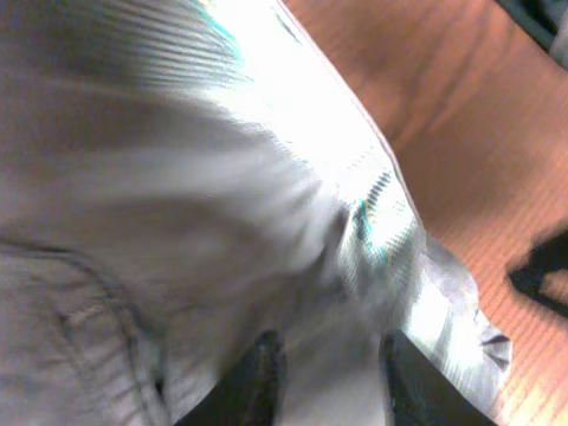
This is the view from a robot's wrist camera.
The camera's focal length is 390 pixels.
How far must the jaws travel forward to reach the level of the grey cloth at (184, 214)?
114 millimetres
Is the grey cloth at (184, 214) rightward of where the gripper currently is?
no
